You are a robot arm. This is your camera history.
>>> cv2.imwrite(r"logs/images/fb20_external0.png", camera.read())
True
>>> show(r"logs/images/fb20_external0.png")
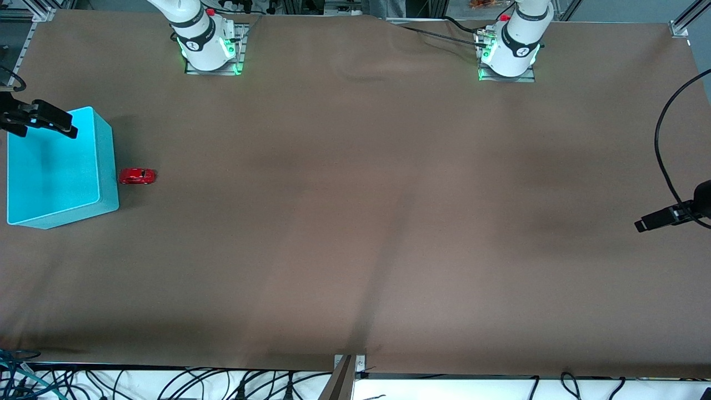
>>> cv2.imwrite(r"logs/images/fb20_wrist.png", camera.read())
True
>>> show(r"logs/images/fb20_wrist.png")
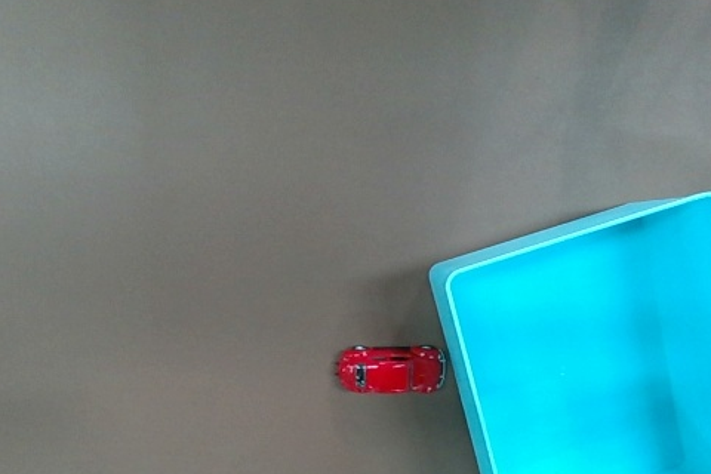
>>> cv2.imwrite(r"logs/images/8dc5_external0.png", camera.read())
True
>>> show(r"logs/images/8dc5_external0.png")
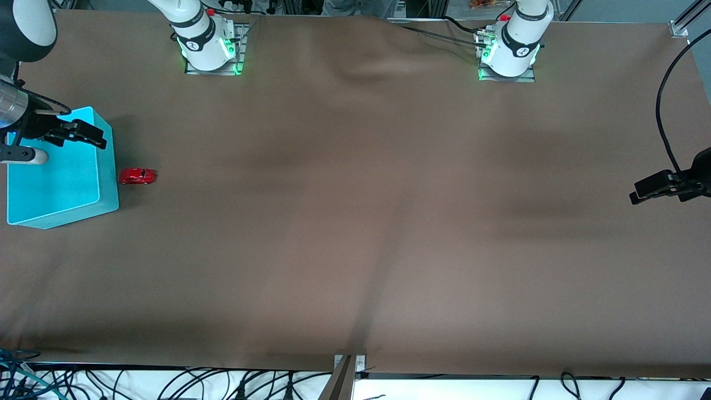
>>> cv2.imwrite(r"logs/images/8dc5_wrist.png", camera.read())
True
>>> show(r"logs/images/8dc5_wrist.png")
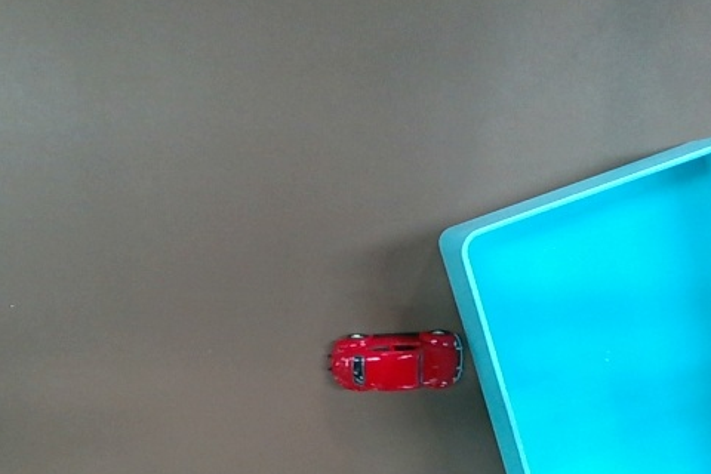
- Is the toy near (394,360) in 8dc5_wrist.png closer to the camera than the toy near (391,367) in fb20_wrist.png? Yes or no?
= Yes
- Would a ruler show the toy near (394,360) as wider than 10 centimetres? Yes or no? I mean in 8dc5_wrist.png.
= No
